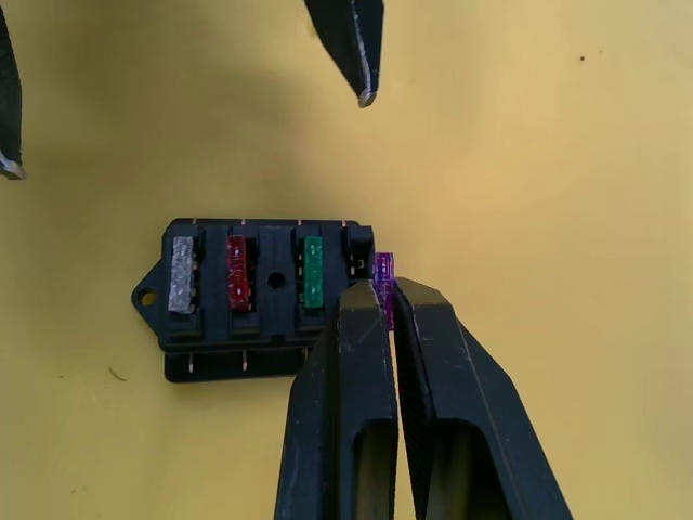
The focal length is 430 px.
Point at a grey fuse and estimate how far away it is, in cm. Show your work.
Position in the image: (181, 275)
Edges: (180, 236), (180, 313)
Span in pixels = 313 − 236 = 77 px
Actual span ≈ 2.3 cm
Distance from the camera = focal length × actual span ÷ span in pixels = 430 × 2.3 ÷ 77 = 12.8 cm
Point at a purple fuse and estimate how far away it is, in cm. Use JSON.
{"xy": [384, 285], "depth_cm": 10.0}
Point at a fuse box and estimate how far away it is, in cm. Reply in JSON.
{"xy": [266, 291], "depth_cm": 13.3}
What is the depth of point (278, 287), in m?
0.136
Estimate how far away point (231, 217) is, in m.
0.148
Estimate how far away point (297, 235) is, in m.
0.140
